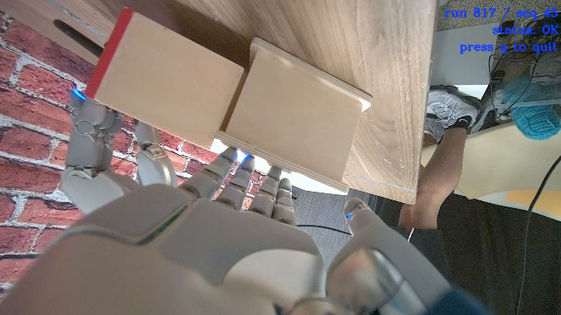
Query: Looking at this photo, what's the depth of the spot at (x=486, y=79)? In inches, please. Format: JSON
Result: {"value_in": 36}
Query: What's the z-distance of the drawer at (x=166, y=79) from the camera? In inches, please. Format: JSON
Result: {"value_in": 8}
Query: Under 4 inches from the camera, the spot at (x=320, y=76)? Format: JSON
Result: {"value": false}
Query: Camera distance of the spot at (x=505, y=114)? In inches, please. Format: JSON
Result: {"value_in": 41}
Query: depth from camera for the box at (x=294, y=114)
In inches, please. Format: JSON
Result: {"value_in": 8}
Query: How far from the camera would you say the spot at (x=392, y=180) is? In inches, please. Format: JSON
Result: {"value_in": 21}
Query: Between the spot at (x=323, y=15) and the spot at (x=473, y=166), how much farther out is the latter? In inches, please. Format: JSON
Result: {"value_in": 45}
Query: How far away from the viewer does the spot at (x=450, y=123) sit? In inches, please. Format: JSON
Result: {"value_in": 43}
